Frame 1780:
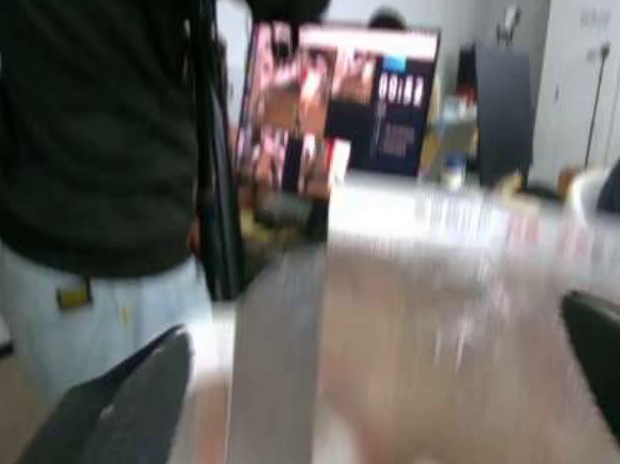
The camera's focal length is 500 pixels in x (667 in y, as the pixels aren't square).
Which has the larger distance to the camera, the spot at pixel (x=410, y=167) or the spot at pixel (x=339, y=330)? spot at pixel (x=410, y=167)
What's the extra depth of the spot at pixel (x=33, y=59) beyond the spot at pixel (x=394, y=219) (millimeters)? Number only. 360
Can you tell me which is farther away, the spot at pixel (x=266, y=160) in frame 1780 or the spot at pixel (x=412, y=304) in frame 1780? spot at pixel (x=266, y=160) in frame 1780
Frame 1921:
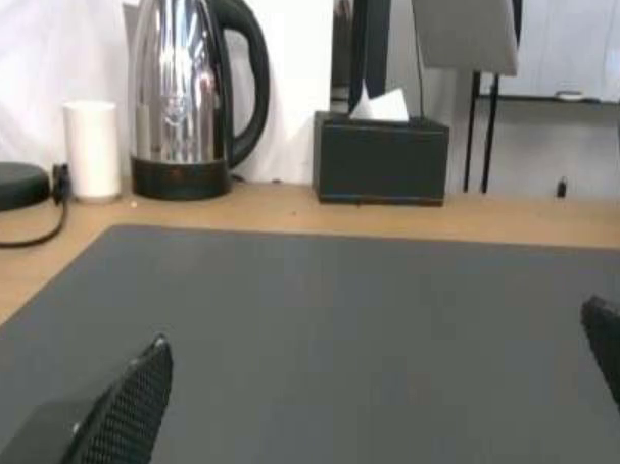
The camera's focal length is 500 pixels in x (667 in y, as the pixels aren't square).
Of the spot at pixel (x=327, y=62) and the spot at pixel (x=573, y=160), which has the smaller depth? spot at pixel (x=327, y=62)
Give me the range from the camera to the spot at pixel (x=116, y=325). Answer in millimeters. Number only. 382
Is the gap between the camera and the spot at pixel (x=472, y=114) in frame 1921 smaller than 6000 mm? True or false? true
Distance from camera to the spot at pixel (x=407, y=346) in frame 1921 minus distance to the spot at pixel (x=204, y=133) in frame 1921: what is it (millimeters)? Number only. -355
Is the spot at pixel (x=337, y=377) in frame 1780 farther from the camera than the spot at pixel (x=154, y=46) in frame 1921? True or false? false
